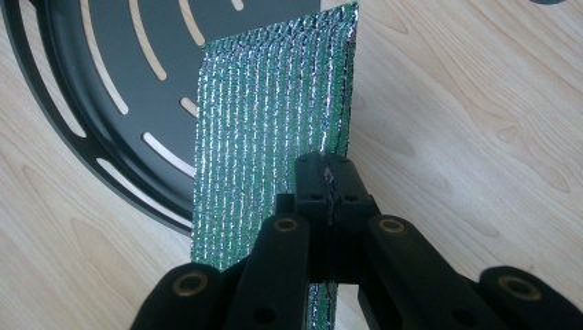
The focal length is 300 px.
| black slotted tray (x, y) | (129, 83) |
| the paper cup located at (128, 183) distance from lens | Paper cup not visible |
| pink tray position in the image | Not found |
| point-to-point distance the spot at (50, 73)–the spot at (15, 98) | 3.7 centimeters |
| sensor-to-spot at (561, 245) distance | 21.5 centimeters |
